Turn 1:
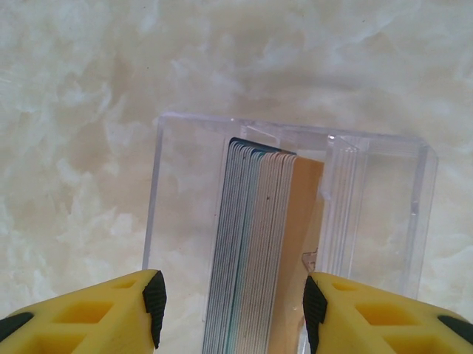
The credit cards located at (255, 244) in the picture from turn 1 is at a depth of 10 cm.
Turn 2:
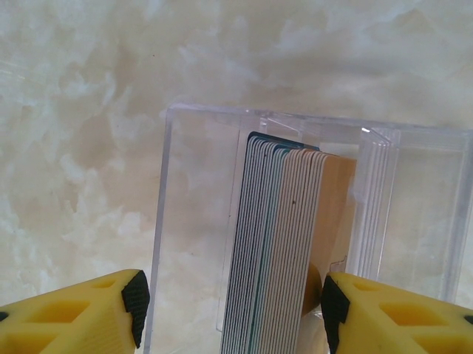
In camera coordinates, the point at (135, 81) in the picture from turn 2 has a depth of 18 cm.
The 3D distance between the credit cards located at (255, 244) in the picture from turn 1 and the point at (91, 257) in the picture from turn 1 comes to 15 cm.
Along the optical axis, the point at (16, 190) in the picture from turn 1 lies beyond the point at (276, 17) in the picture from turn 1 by 6 cm.
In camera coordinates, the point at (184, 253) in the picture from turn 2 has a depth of 18 cm.
